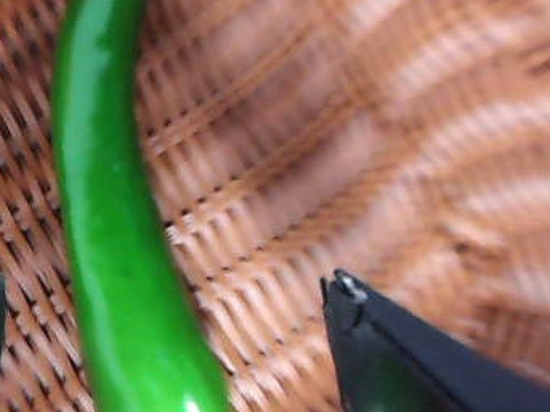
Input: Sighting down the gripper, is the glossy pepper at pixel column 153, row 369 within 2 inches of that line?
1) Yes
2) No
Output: 1) Yes
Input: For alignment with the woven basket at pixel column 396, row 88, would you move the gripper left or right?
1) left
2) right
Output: 2) right
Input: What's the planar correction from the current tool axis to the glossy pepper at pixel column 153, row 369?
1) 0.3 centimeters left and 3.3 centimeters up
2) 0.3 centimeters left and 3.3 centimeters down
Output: 2) 0.3 centimeters left and 3.3 centimeters down
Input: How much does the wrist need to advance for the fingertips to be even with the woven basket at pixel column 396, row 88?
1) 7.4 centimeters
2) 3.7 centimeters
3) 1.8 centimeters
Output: 1) 7.4 centimeters
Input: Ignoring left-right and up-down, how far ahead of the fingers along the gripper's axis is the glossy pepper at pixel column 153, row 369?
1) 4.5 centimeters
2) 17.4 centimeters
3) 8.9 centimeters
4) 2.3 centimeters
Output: 4) 2.3 centimeters
